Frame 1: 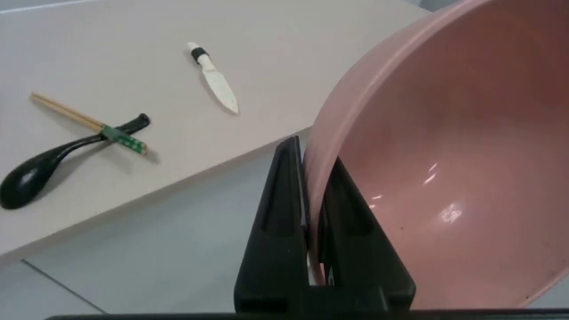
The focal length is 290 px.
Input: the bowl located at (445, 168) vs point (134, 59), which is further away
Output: point (134, 59)
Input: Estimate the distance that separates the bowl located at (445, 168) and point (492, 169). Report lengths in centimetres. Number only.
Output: 2.4
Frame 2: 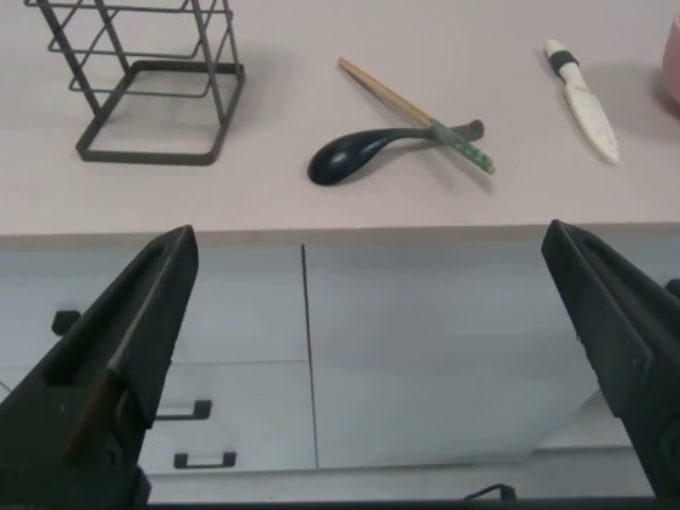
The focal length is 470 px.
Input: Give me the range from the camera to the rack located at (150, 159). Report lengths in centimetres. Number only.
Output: 35.7
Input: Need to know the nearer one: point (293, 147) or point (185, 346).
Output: point (293, 147)
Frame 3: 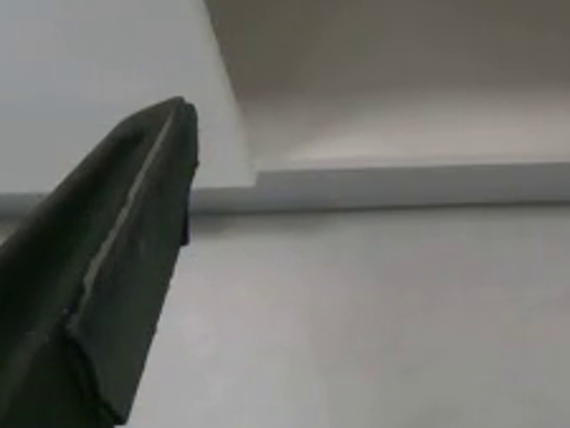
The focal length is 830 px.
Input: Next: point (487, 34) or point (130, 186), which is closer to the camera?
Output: point (130, 186)
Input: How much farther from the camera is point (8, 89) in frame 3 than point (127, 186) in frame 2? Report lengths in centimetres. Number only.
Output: 41.2
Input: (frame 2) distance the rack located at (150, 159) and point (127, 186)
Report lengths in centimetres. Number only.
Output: 2.9
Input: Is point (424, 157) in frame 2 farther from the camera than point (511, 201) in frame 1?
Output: yes
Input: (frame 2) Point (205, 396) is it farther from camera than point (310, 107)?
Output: yes
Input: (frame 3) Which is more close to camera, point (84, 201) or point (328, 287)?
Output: point (84, 201)
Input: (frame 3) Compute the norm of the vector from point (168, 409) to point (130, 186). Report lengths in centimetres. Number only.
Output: 69.5
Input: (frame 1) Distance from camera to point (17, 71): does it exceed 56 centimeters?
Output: no
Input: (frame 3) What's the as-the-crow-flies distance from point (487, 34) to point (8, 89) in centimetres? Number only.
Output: 43.5
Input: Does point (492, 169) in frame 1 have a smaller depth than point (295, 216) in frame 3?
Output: yes
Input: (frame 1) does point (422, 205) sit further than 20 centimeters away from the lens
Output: no
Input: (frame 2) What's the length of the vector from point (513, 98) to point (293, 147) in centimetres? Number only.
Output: 22.8
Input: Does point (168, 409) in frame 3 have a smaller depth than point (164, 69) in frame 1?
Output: no
